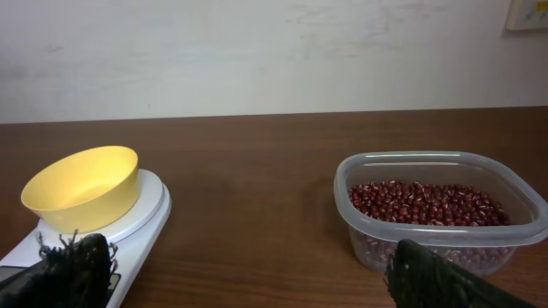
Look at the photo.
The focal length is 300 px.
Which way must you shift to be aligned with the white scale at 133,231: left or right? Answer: left
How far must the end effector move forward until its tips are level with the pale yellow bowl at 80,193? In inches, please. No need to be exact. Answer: 9 inches
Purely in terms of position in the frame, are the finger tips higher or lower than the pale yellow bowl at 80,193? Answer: lower
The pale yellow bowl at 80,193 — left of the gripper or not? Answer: yep
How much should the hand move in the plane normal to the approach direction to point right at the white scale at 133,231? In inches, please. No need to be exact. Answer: 5 inches to the left, 6 inches down
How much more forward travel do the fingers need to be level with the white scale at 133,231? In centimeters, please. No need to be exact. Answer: 18 centimeters
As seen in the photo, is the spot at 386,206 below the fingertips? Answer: nope
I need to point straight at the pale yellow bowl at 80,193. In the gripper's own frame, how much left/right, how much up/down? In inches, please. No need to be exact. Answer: 9 inches to the left, 5 inches down
